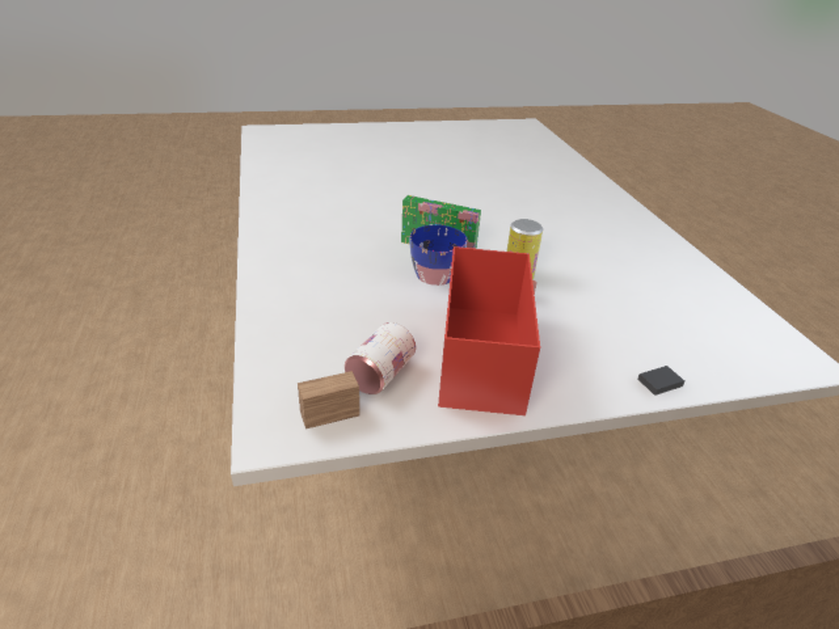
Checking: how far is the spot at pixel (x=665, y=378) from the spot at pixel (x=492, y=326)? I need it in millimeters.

approximately 309 mm

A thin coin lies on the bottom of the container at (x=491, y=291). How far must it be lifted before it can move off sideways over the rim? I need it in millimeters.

approximately 133 mm

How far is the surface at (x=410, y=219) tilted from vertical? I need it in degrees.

approximately 0°

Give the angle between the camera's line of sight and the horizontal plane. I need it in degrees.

approximately 35°

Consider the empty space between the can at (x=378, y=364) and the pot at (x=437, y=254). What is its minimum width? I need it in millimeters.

approximately 222 mm

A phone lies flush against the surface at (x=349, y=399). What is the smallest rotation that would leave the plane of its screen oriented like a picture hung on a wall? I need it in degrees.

approximately 0°

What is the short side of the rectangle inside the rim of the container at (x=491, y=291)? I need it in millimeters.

approximately 131 mm

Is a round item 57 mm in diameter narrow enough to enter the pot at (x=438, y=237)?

yes

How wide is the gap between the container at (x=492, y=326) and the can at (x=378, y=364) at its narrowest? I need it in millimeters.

approximately 46 mm

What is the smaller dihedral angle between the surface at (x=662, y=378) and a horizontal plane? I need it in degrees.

approximately 0°

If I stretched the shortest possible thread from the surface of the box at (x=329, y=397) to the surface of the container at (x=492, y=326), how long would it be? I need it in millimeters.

approximately 123 mm

